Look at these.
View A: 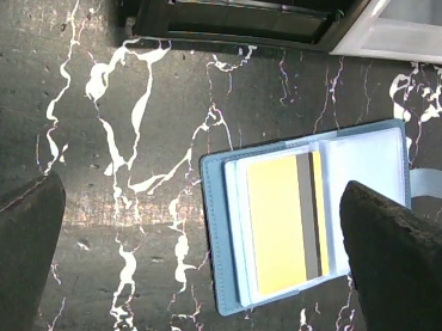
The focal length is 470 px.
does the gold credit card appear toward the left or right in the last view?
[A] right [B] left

A

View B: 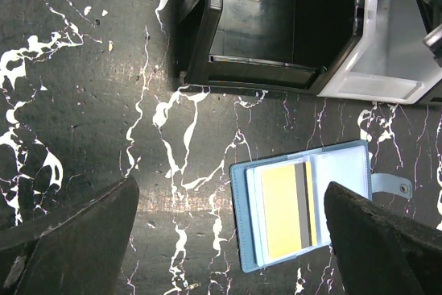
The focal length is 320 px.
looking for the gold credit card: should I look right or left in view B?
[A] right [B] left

A

